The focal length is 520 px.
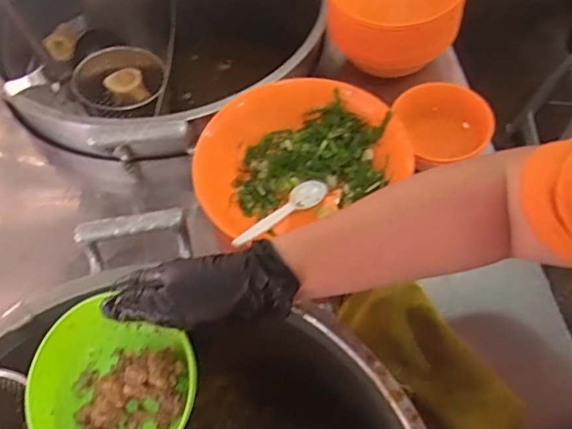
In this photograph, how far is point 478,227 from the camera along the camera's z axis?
0.37 meters

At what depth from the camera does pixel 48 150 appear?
0.66m

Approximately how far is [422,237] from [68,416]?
30.7 cm

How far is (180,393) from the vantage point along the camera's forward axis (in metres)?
0.40

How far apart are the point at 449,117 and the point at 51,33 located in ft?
2.11

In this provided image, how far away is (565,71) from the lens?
146.0cm

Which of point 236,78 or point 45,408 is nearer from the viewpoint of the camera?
point 45,408

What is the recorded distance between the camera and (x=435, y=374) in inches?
18.18

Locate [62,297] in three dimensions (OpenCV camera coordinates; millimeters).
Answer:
(-205, 77, 475)

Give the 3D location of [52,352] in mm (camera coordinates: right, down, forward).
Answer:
(-188, 111, 416)

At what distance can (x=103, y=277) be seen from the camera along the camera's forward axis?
48.7 cm

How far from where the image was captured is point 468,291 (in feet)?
1.67

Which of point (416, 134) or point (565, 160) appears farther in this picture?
point (416, 134)

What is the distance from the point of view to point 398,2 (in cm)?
66.2

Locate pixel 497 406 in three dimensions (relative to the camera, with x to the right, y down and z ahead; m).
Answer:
(0.180, 0.163, 0.441)

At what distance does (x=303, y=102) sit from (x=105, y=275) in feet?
0.94

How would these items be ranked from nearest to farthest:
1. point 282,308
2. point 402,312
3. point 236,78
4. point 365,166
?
point 282,308 → point 402,312 → point 365,166 → point 236,78

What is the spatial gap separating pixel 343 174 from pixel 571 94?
1.31 m

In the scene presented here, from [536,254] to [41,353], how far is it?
389mm

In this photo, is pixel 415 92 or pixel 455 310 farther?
pixel 415 92

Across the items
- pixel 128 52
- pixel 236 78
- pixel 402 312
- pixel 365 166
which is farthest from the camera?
pixel 236 78

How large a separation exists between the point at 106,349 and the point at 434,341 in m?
0.29

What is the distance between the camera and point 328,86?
0.58 m
